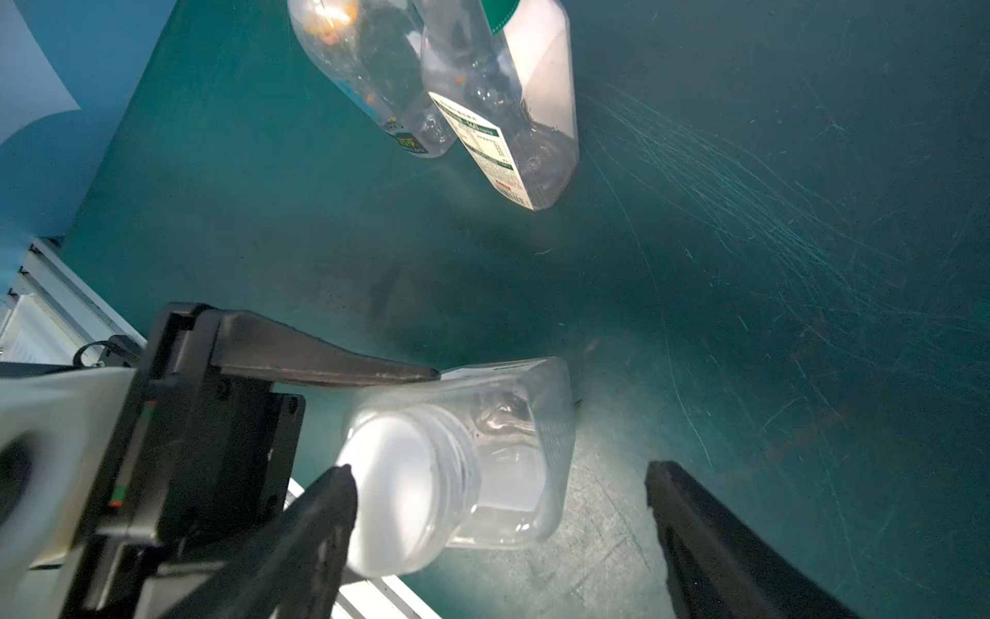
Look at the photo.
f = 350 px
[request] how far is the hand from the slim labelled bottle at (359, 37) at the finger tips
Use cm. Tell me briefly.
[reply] The distance from the fingertips to the slim labelled bottle at (359, 37) is 21.9 cm.
